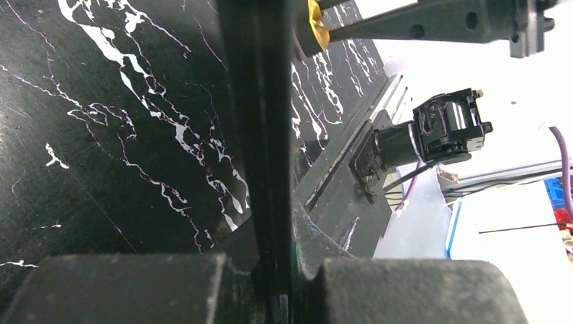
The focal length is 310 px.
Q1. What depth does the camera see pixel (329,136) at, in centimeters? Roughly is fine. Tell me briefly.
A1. In camera coordinates, pixel (329,136) has a depth of 40 cm.

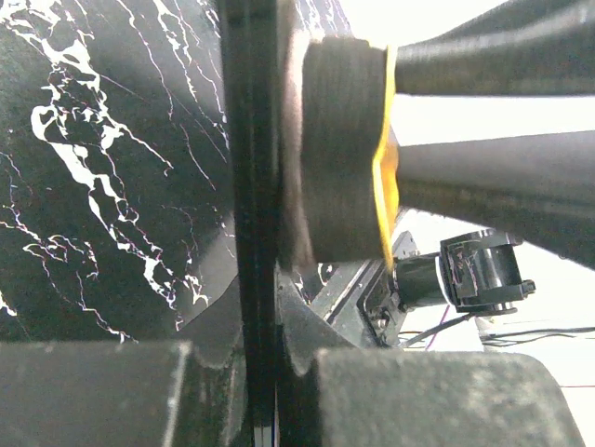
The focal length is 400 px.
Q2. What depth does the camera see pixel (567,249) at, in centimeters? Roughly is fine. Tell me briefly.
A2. In camera coordinates, pixel (567,249) has a depth of 7 cm.

